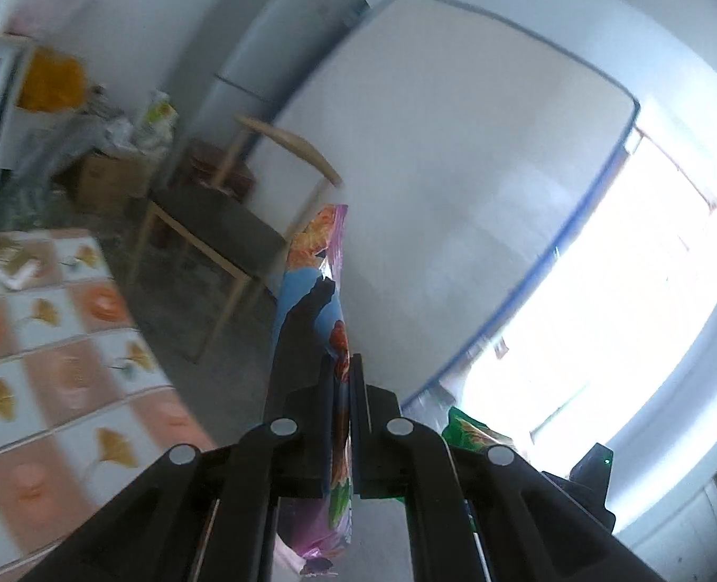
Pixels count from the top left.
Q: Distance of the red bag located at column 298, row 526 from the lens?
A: 9.4 centimetres
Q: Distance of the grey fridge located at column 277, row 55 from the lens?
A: 133.8 centimetres
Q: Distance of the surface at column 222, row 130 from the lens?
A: 148.2 centimetres
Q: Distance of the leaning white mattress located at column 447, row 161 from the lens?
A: 119.9 centimetres
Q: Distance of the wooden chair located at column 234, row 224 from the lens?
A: 93.0 centimetres
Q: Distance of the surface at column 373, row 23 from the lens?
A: 133.5 centimetres
